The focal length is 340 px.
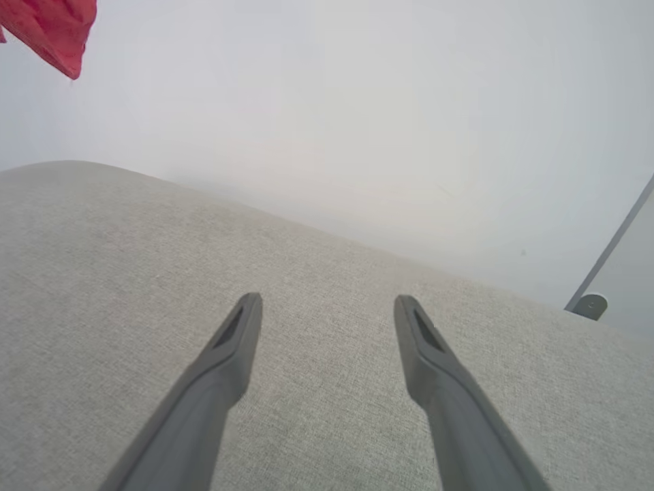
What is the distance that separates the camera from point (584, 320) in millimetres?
316

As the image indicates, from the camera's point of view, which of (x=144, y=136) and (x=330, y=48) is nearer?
(x=330, y=48)

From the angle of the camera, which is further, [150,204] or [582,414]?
[150,204]

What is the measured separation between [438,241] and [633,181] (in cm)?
26.1

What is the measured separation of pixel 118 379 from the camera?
0.650 ft

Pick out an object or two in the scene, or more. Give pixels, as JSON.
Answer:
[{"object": "garment", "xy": [39, 24]}]

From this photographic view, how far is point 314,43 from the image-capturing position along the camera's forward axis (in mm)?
485

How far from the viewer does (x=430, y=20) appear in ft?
1.380

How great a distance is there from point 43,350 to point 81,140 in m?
0.704

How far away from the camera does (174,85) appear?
0.607m

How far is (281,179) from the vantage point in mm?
615

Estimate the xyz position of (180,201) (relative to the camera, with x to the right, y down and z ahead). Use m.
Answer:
(-0.183, -0.055, 0.419)

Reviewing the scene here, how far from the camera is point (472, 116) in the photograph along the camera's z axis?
45.6 centimetres

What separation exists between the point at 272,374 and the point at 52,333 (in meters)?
0.152

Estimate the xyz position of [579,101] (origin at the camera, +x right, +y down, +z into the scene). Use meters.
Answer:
(0.308, -0.175, 0.403)

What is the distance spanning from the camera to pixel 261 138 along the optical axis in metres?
0.591

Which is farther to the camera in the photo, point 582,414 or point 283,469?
point 582,414

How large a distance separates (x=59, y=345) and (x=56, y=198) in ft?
0.838
